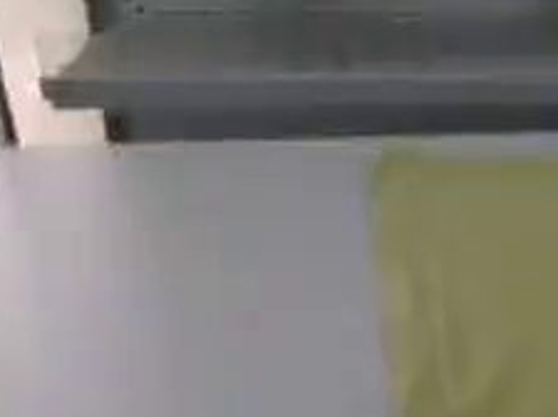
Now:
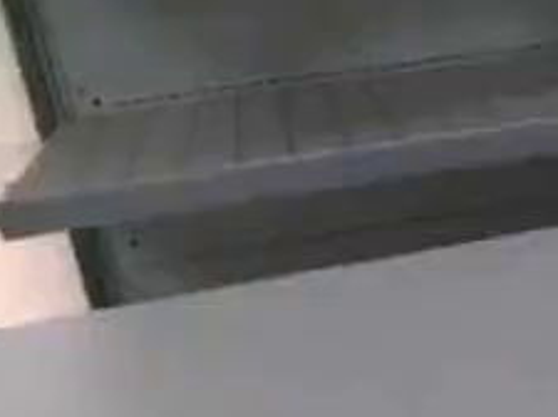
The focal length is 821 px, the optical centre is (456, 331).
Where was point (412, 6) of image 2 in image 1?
out of view
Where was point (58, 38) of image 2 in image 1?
out of view
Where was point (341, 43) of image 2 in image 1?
out of view
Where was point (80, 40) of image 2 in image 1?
out of view
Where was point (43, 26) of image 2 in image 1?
out of view
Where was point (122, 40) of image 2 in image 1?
out of view
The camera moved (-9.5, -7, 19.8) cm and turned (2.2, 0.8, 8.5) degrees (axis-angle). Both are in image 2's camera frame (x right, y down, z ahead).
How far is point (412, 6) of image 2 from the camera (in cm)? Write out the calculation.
Match in image 1: out of view, so can't triangulate
Estimated depth ≈ 115.0 cm
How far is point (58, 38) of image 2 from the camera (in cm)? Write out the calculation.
Match in image 1: out of view, so can't triangulate
Estimated depth ≈ 106.2 cm
